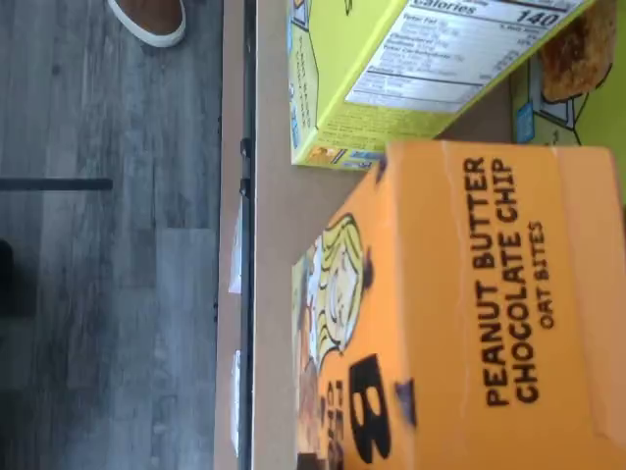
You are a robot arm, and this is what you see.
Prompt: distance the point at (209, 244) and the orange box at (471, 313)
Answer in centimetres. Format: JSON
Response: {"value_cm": 90.3}

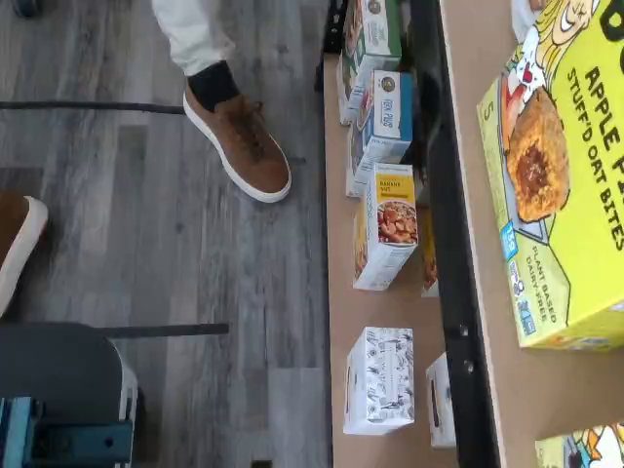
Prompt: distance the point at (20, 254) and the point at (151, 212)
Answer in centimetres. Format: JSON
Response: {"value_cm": 22.4}

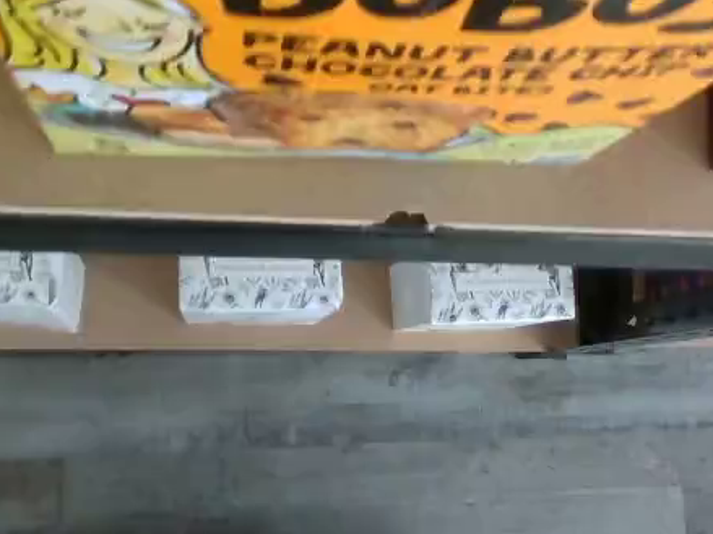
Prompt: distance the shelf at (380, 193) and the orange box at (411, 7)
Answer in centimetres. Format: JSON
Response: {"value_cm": 12.2}

